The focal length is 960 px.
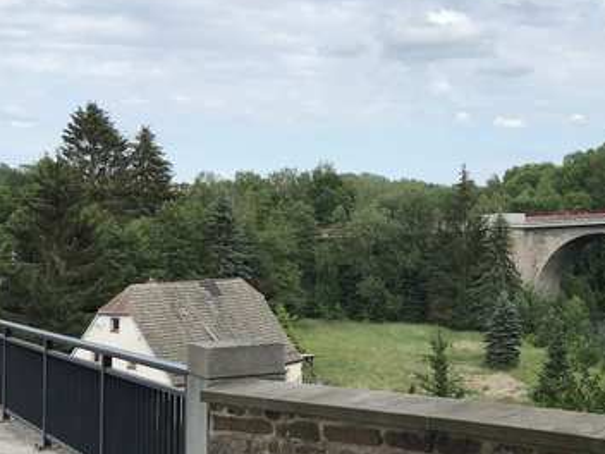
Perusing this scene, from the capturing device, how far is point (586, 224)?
7222 cm

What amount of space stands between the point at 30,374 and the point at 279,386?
15.8 ft

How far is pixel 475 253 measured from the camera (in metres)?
70.6

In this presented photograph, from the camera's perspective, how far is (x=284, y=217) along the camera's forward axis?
74.0 m

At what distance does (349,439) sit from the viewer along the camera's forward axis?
4692 millimetres

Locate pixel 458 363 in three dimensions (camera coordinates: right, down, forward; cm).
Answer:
(891, 784, 5421)

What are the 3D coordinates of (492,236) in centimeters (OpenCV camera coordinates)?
(1402, 71, 6966)

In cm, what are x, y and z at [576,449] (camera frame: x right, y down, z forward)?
(108, 88, 367)

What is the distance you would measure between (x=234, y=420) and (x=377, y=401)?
1.07 m

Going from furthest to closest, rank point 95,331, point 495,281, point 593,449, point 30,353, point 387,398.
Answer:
point 495,281, point 95,331, point 30,353, point 387,398, point 593,449

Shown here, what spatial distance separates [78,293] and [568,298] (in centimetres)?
3958

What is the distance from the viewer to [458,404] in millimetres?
4446

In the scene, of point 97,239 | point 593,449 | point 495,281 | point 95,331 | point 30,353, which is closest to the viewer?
point 593,449

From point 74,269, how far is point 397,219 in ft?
98.9

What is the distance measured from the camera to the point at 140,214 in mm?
73944

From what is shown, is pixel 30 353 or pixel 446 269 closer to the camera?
pixel 30 353

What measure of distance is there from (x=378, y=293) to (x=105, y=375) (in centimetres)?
6365

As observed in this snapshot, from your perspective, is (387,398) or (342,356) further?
(342,356)

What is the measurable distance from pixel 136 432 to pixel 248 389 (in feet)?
5.39

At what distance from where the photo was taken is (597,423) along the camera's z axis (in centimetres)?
383

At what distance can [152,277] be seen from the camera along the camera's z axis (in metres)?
58.2

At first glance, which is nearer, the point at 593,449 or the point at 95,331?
the point at 593,449

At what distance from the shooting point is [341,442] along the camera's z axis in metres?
4.74
